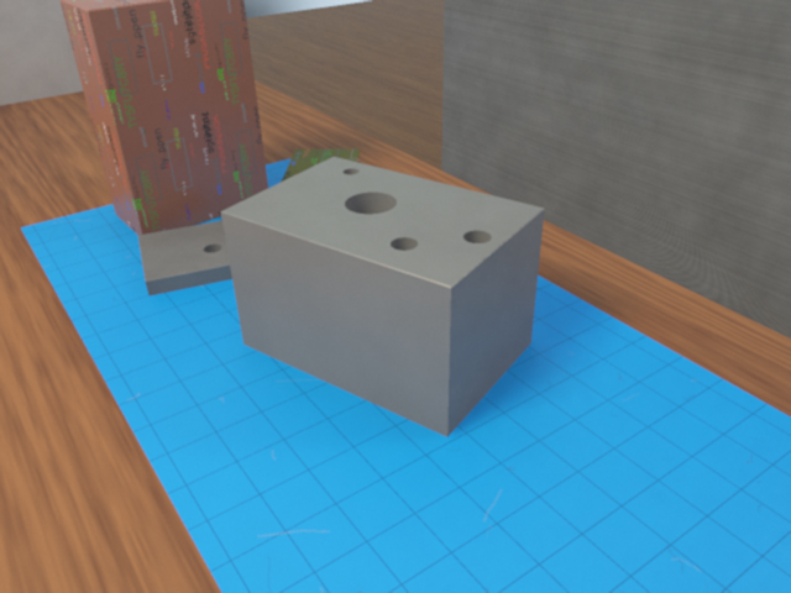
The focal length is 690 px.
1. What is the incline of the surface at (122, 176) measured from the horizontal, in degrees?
89
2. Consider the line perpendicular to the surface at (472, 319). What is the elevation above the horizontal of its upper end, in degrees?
0
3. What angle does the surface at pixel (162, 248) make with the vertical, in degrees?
90
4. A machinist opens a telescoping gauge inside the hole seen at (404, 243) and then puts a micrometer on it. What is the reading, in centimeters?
1
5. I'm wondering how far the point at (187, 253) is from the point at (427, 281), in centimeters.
21
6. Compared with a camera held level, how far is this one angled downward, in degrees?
32
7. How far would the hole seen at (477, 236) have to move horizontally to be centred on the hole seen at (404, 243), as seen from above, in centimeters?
3
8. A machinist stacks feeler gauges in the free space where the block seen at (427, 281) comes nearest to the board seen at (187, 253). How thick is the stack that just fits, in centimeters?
4
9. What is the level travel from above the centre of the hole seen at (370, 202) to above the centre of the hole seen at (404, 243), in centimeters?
4
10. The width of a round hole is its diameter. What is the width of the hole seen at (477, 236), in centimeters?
1
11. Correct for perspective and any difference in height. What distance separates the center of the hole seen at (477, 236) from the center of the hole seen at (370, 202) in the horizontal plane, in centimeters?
6
